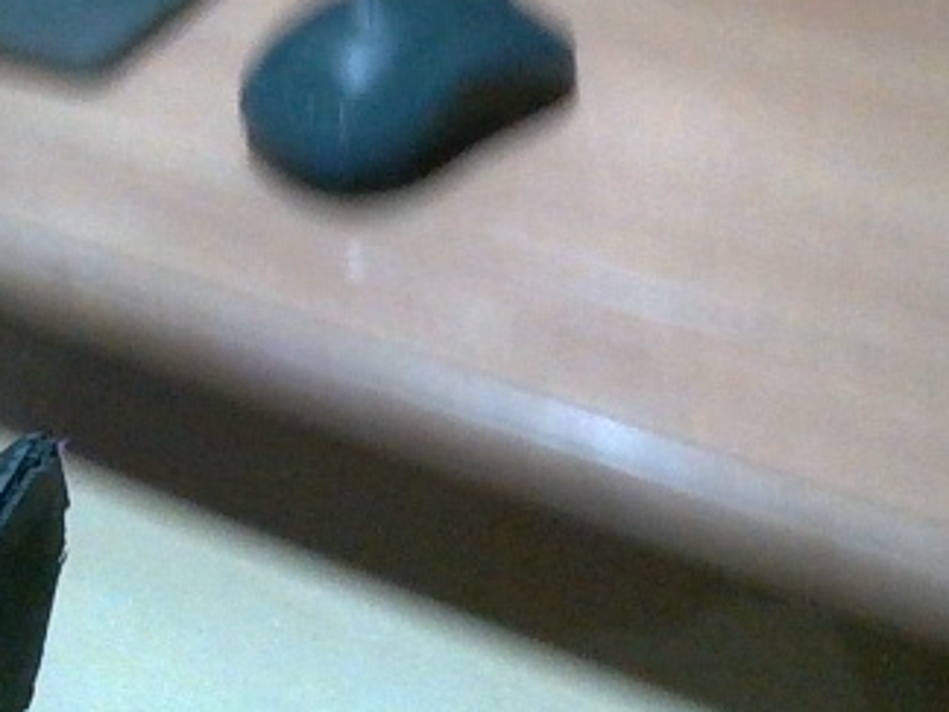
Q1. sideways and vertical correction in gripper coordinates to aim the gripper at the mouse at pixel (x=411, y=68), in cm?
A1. Go 1.4 cm left and 4.2 cm down.

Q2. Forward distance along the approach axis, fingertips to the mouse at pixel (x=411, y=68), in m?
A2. 0.194 m along the approach axis.

